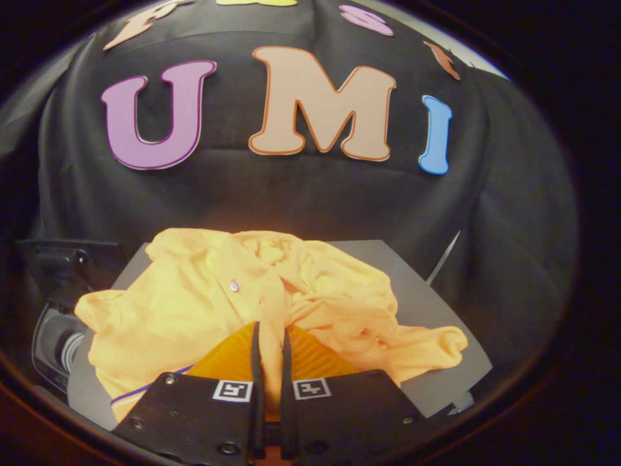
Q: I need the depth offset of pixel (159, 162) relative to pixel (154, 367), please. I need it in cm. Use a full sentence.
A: Depth-wise, pixel (159, 162) exceeds pixel (154, 367) by 28.4 centimeters.
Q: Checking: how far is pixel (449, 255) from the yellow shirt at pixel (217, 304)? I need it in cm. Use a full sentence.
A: The straight-line distance between pixel (449, 255) and the yellow shirt at pixel (217, 304) is 96.9 centimeters.
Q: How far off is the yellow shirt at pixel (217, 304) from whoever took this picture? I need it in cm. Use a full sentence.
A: The estimated depth of the yellow shirt at pixel (217, 304) from the camera is 13.2 centimeters.
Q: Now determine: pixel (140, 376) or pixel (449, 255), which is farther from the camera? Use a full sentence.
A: Comparing pixel (449, 255) and pixel (140, 376), the more distant object is pixel (449, 255).
